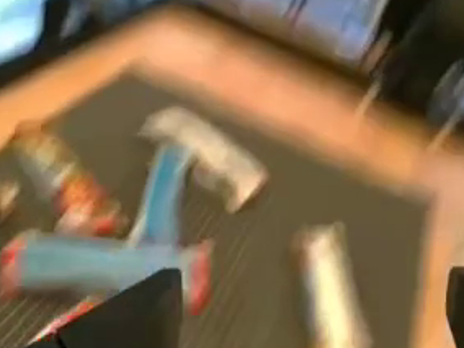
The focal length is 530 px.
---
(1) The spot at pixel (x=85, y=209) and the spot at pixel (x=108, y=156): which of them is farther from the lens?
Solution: The spot at pixel (x=108, y=156).
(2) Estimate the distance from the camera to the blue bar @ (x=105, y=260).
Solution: 34.5 cm.
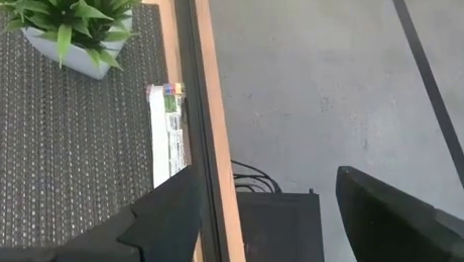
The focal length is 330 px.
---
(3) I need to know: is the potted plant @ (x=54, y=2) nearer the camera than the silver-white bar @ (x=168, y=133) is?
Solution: Yes.
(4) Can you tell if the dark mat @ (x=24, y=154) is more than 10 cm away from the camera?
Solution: Yes.
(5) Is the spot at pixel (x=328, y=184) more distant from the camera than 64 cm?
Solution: Yes.
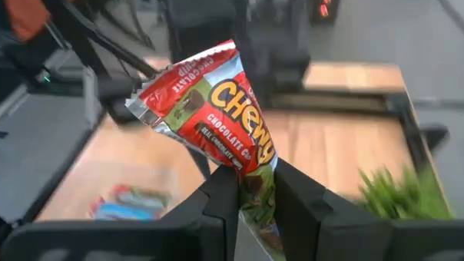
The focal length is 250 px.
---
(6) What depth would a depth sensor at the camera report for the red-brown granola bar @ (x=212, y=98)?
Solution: 8.1 cm.
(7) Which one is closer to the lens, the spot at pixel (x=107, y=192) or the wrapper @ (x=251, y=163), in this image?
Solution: The wrapper @ (x=251, y=163).
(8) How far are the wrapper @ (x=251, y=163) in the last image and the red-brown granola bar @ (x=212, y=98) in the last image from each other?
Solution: 2.7 cm.
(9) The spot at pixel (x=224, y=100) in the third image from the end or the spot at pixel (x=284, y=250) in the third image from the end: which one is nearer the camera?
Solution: The spot at pixel (x=284, y=250) in the third image from the end.
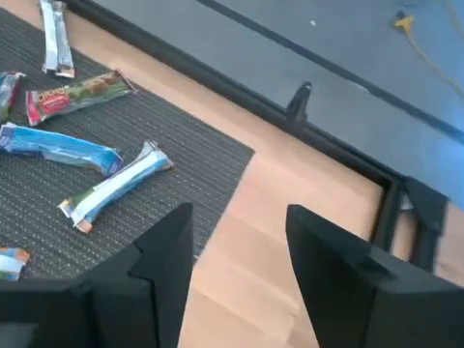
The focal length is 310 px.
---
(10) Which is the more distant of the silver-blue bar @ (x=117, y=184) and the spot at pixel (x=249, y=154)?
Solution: The spot at pixel (x=249, y=154).
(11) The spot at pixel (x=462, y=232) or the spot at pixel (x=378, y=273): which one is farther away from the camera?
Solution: The spot at pixel (x=462, y=232).
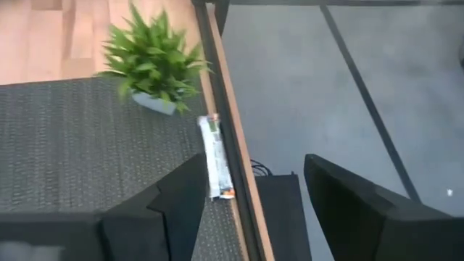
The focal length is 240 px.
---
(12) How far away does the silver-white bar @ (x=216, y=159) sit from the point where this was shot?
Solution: 36.7 cm.
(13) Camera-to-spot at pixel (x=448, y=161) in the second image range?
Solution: 137.5 cm.
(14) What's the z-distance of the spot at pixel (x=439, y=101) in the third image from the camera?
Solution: 156.5 cm.
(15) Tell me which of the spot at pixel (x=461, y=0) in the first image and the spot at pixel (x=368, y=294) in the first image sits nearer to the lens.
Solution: The spot at pixel (x=368, y=294) in the first image.
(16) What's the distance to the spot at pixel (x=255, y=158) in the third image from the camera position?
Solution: 8.8 cm.
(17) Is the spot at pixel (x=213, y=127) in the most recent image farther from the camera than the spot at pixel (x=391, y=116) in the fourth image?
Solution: No.
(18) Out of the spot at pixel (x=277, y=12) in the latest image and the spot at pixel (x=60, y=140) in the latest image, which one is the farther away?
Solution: The spot at pixel (x=277, y=12) in the latest image.
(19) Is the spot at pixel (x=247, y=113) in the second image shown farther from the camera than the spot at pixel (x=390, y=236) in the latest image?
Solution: Yes.
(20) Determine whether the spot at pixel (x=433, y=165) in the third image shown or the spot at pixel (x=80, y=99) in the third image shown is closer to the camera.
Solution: The spot at pixel (x=433, y=165) in the third image shown.
